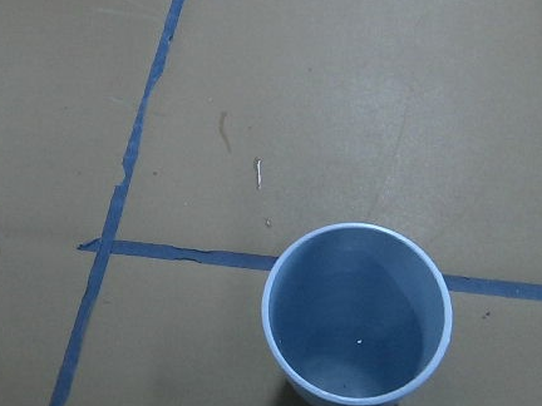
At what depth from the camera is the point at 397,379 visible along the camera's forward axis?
0.991ft

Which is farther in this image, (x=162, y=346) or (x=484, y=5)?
(x=484, y=5)

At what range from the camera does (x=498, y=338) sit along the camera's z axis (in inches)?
13.05

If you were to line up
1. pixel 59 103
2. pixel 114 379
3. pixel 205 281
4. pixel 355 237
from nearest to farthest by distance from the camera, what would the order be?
1. pixel 355 237
2. pixel 114 379
3. pixel 205 281
4. pixel 59 103

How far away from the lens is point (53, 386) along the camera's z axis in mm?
337

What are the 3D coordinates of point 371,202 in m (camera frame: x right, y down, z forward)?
(0.066, 0.000, 0.379)

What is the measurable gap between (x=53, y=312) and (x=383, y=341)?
0.203 meters

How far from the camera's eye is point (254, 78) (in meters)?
0.435

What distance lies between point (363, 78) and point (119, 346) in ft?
0.824

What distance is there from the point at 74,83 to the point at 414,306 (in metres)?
0.312

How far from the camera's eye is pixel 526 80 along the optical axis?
415mm

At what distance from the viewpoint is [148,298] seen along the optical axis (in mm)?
359

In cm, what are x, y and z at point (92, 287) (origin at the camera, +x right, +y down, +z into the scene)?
(-11.4, 5.4, 36.6)

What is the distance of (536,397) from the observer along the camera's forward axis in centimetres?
31.5

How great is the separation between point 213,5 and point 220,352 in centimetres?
28.1

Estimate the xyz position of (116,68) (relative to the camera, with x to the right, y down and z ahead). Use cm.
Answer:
(-11.9, -10.3, 45.1)

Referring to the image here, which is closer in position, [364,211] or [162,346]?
[162,346]

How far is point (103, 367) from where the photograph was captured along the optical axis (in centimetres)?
34.0

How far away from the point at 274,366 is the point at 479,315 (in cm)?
12.4

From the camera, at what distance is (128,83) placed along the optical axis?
44.3 cm

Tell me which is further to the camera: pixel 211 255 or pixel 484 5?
pixel 484 5

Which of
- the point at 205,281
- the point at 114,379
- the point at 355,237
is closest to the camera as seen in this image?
the point at 355,237

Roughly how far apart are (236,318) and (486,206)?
17.4 cm
